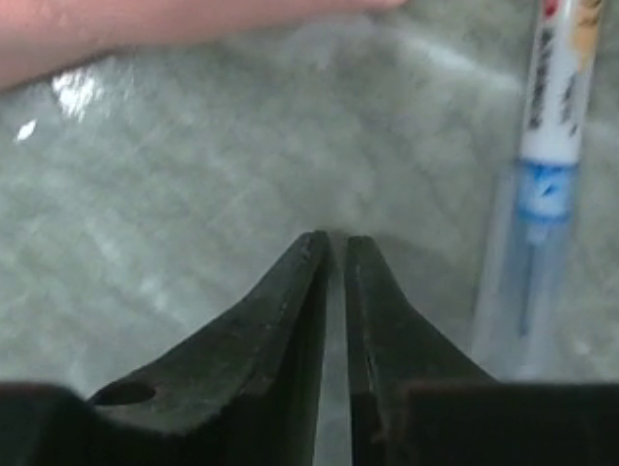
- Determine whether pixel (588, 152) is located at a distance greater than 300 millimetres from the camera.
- No.
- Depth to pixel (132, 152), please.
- 149 millimetres.
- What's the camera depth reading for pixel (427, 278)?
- 155 millimetres.
